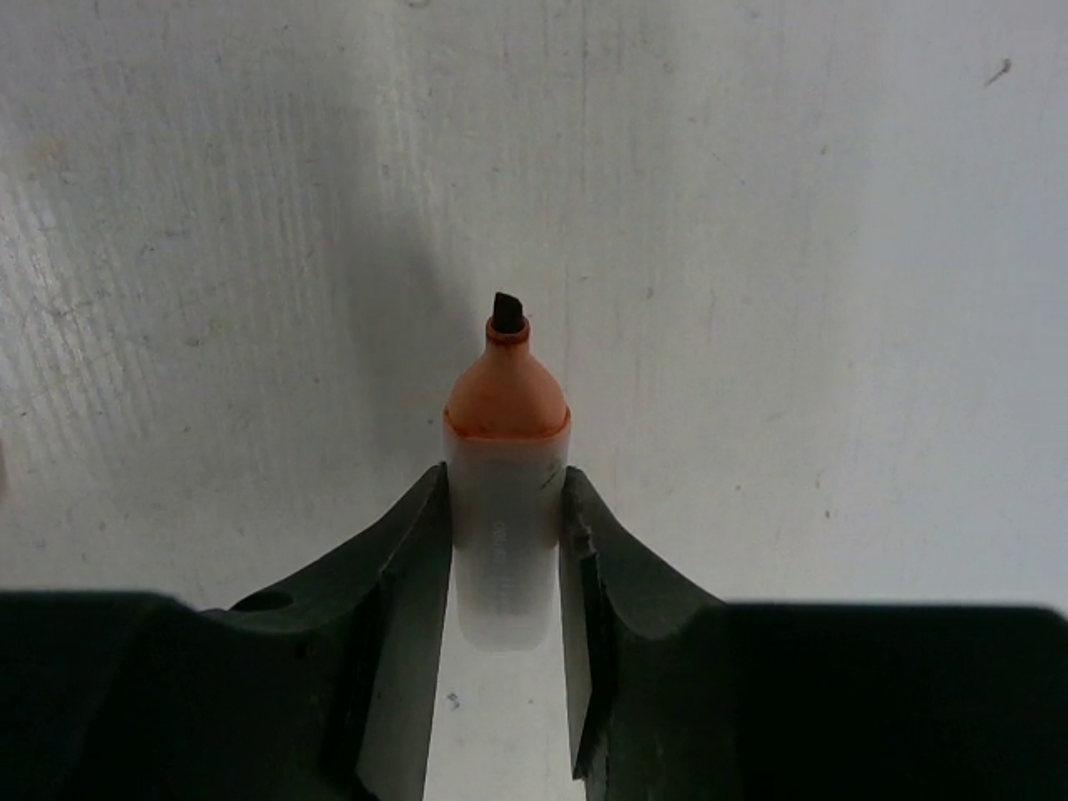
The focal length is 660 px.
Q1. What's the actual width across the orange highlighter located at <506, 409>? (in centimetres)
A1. To grasp the orange highlighter located at <506, 409>, the gripper must open about 2.4cm.

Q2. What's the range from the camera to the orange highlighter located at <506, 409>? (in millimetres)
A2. The camera sees the orange highlighter located at <506, 409> at a depth of 120mm.

